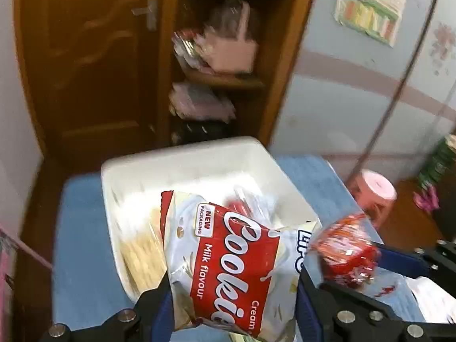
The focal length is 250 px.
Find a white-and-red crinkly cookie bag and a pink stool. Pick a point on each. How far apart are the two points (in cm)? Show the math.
White-and-red crinkly cookie bag: at (233, 270), depth ≈ 10.2 cm
Pink stool: at (372, 191), depth ≈ 125.8 cm
Difference across the image ≈ 82.6 cm
Depth difference = 125.8 - 10.2 = 115.6 cm
Distance = √(difference across the image² + depth difference²) = √(82.6² + 115.6²) = 142.1 cm
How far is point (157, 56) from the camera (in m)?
1.163
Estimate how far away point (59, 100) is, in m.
1.110
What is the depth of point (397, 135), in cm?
135.3
